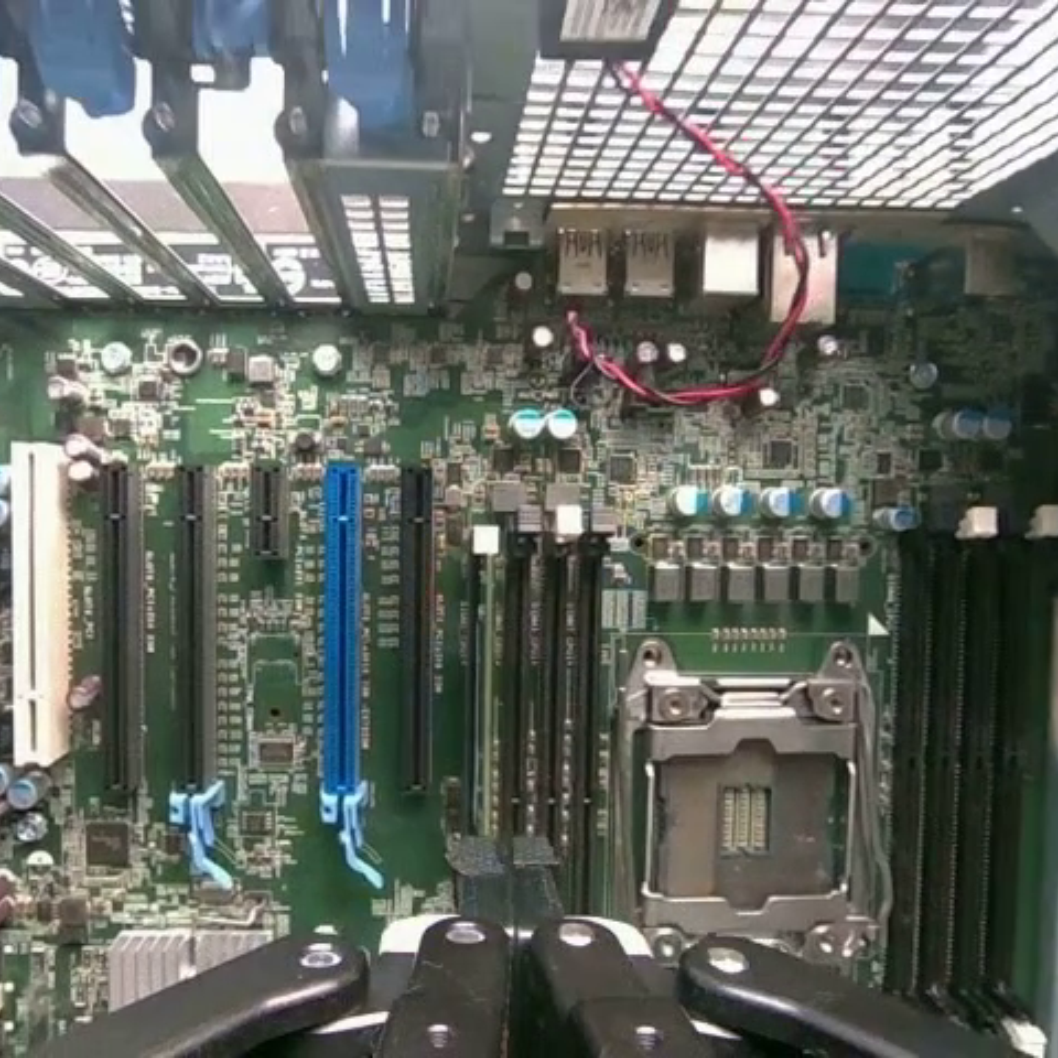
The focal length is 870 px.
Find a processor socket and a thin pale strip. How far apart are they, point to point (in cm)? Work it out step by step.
Processor socket: pixel (743, 803), depth ≈ 25.0 cm
Thin pale strip: pixel (488, 660), depth ≈ 23.1 cm
Gap across the image ≈ 8.7 cm
Depth gap = 25.0 − 23.1 = 1.9 cm
Distance = √(gap across the image² + depth gap²) = √(8.7² + 1.9²) = 8.9 cm
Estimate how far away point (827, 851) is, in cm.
25.1
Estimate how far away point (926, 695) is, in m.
0.252
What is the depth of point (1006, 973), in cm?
25.2
